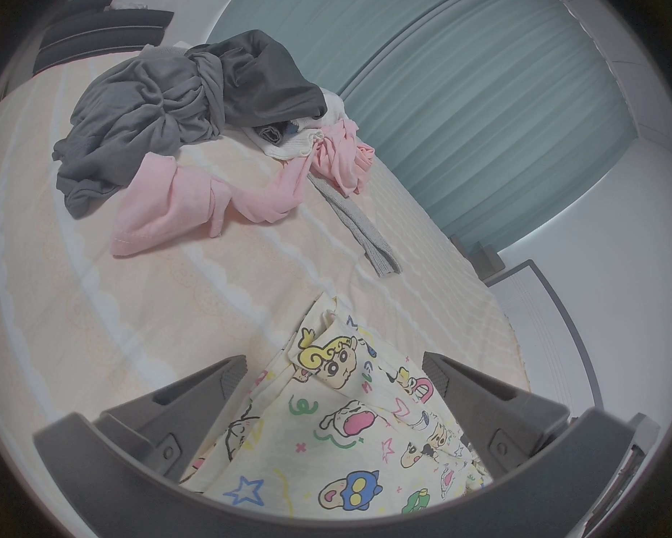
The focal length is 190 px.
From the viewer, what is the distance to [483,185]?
1.060m

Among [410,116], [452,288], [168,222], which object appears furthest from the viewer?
[410,116]

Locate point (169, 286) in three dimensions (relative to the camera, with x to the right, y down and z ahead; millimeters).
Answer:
(-116, 13, 103)

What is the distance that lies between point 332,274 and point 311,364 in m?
0.119

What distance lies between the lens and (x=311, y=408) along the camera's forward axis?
0.117 meters

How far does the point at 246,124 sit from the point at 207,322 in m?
0.261

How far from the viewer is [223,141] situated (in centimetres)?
20.4

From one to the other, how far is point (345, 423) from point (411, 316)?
21.1 centimetres

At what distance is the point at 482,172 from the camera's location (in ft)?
3.312

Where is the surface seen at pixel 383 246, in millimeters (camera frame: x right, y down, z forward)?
(83, -40, 318)

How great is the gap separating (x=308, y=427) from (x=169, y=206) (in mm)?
180

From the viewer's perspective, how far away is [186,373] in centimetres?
8.7

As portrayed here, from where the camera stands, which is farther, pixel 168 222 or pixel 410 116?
pixel 410 116

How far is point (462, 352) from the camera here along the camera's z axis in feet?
1.238

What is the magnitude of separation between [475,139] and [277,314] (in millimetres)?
1523

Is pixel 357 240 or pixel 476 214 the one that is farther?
pixel 476 214

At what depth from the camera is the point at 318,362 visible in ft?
0.372

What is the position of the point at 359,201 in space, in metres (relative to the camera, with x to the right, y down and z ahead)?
(0.053, -0.149, 0.399)

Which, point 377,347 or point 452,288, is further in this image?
point 452,288

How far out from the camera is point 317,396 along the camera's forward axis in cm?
12.4

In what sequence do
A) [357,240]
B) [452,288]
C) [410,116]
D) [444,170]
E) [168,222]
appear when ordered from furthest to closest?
[444,170]
[410,116]
[452,288]
[357,240]
[168,222]

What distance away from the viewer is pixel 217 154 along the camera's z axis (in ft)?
0.613

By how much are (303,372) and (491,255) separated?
69.71 inches
